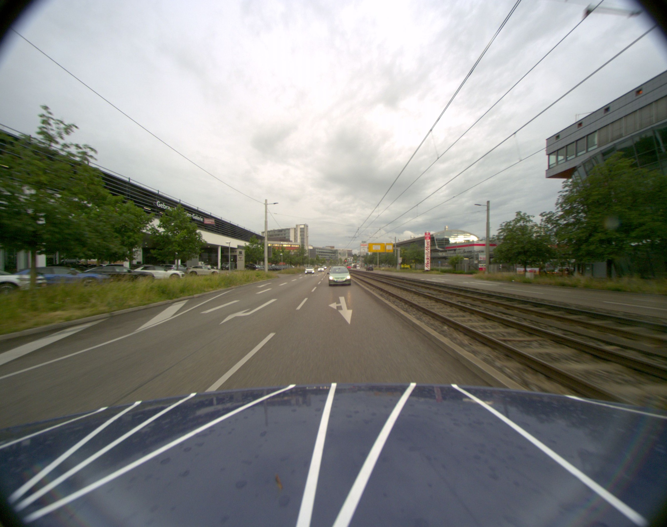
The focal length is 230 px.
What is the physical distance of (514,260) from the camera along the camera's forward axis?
26.9 m

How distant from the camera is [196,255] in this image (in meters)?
29.5

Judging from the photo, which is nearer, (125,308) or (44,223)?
(44,223)

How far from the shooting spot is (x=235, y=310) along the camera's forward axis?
9.38 m

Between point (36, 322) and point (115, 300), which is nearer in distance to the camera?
point (36, 322)

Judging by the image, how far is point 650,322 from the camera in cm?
639

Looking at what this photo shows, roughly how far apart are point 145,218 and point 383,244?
58.7m

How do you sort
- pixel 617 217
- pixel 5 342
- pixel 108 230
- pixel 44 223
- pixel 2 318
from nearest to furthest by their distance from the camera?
pixel 5 342, pixel 2 318, pixel 44 223, pixel 108 230, pixel 617 217

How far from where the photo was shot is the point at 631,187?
18.4 m

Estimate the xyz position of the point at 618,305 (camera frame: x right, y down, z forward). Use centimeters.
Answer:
(1285, 177, 1060)

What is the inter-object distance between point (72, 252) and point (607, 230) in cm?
3132

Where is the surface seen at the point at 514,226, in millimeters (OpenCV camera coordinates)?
(22666, -5070, 29628)

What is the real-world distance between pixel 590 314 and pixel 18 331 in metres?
16.9

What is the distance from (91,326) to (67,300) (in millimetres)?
2742

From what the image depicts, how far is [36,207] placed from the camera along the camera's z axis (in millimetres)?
7092

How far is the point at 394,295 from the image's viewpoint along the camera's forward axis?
1323cm

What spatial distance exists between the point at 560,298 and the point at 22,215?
74.8 feet

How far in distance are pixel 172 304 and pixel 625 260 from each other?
95.8 feet

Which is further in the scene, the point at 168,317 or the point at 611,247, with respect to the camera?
the point at 611,247

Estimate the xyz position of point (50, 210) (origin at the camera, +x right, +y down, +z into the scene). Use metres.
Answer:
(-8.76, -1.72, 7.22)

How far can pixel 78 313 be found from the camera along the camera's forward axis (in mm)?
8309

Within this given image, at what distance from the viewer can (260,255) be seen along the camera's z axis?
57.8 metres

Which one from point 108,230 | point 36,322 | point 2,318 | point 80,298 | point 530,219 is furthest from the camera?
point 530,219
